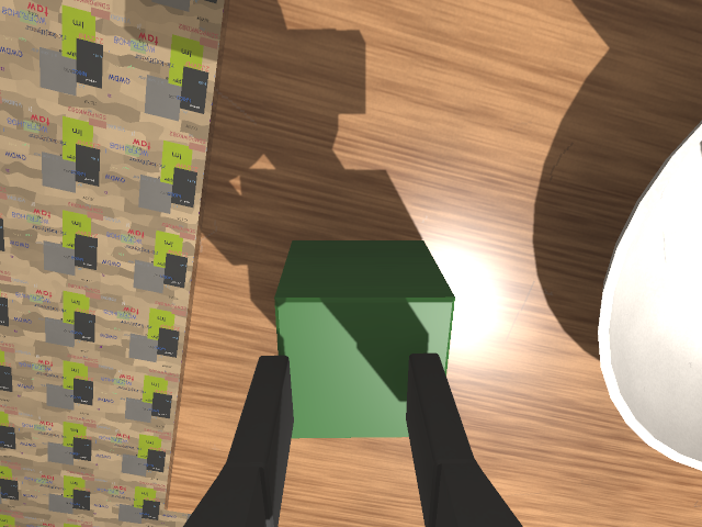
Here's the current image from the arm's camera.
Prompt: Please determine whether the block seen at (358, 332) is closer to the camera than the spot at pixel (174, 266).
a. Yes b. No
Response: a

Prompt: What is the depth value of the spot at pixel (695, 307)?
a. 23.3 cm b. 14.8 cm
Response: b

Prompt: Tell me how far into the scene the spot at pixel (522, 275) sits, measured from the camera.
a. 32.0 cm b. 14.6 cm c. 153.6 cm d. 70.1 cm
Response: b

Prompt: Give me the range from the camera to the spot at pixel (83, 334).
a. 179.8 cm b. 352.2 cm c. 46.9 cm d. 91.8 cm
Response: d

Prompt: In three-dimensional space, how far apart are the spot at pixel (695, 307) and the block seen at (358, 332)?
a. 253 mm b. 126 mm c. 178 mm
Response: b

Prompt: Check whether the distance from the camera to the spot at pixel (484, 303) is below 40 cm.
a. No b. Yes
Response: b

